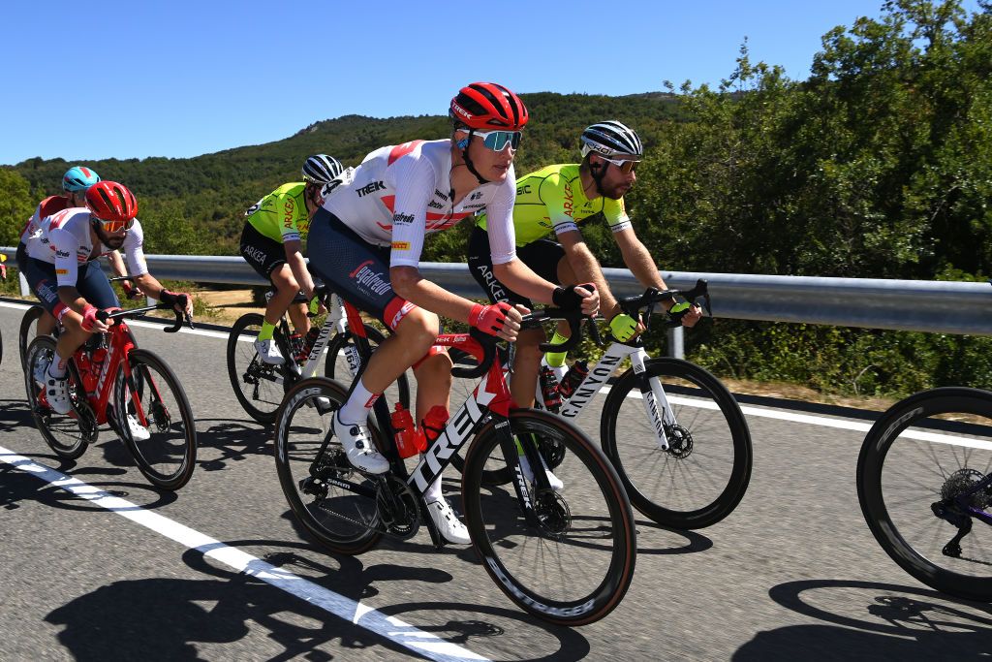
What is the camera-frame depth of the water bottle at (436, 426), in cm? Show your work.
Edges: (449, 413), (422, 451)
Physical span across the line of sight ≈ 20.2 cm
Span in the image = √((449 - 422)² + (451 - 413)²) = 47 px
Focal length ≈ 850 px
Depth = focal length · physical span / span in the image = 850 · 20.2 / 47 = 365.3 cm
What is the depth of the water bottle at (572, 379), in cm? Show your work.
Edges: (586, 360), (561, 395)
Physical span across the line of sight ≈ 24.3 cm
Span in the image = √((586 - 561)² + (395 - 360)²) = 43 px
Depth = focal length · physical span / span in the image = 850 · 24.3 / 43 = 480.3 cm
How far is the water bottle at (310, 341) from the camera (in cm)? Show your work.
Edges: (317, 327), (304, 353)
Physical span across the line of sight ≈ 22.2 cm
Span in the image = √((317 - 304)² + (353 - 327)²) = 29 px
Depth = focal length · physical span / span in the image = 850 · 22.2 / 29 = 650.7 cm
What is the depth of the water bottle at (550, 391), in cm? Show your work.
Edges: (545, 365), (555, 412)
Physical span across the line of sight ≈ 27.3 cm
Span in the image = √((555 - 545)² + (412 - 365)²) = 48 px
Depth = focal length · physical span / span in the image = 850 · 27.3 / 48 = 483.4 cm
